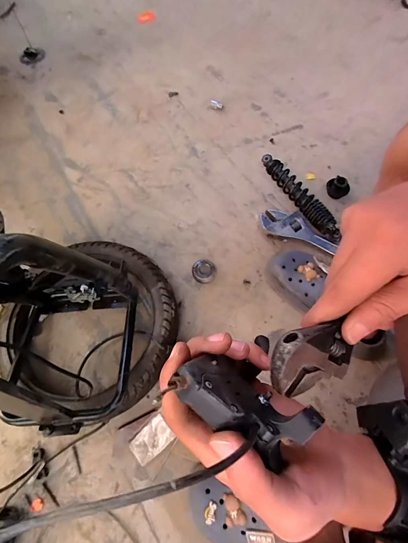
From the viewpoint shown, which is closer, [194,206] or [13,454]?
[13,454]

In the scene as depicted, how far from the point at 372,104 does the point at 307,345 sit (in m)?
1.046

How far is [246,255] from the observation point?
693 millimetres

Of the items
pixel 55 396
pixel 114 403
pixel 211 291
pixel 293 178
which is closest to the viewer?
pixel 114 403

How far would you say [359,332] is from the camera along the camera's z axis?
180 millimetres

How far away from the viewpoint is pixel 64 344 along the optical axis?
639 millimetres

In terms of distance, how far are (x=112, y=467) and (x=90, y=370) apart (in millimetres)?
182

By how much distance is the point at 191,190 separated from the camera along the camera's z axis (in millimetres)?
792

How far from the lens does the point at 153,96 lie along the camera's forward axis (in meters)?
0.963

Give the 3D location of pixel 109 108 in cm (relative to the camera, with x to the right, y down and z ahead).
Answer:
(-29.7, -50.9, 93.4)

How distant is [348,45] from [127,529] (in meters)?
1.523

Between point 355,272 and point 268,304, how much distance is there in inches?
19.19

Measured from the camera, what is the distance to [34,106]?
0.931 metres

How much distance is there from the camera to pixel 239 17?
119.9 centimetres

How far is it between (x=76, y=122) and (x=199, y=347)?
96.9cm

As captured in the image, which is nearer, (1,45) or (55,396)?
(55,396)

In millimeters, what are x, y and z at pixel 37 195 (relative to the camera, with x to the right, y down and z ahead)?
(-449, -205, 804)

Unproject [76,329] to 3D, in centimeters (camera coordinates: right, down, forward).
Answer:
(-27.9, 12.8, 65.3)

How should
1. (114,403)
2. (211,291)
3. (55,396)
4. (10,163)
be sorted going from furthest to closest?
(10,163) → (211,291) → (55,396) → (114,403)

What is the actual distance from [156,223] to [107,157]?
0.896 ft

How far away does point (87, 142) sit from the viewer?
873 millimetres

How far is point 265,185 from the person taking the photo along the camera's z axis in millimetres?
785

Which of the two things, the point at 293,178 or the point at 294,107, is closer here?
the point at 293,178
